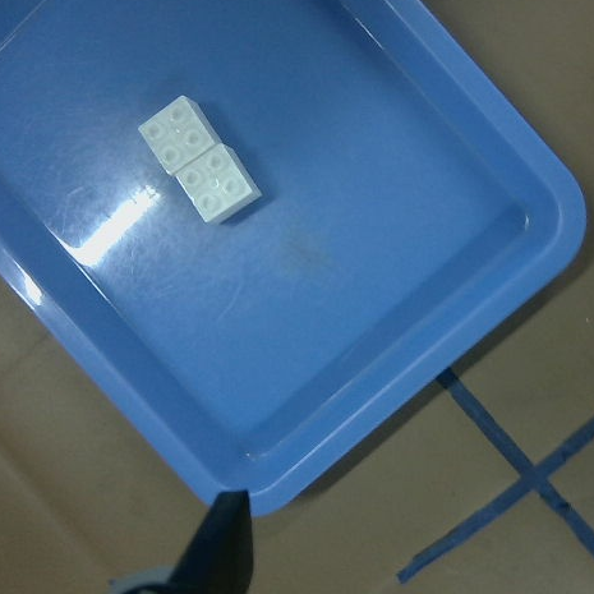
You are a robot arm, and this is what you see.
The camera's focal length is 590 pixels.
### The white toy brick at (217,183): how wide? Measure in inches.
1.3 inches

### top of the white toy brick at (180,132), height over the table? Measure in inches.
0.8 inches

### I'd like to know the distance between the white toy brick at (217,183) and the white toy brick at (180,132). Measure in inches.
1.3 inches

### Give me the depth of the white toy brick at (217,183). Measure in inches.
12.8 inches

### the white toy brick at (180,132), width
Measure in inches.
1.3 inches

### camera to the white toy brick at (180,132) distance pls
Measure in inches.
12.8 inches

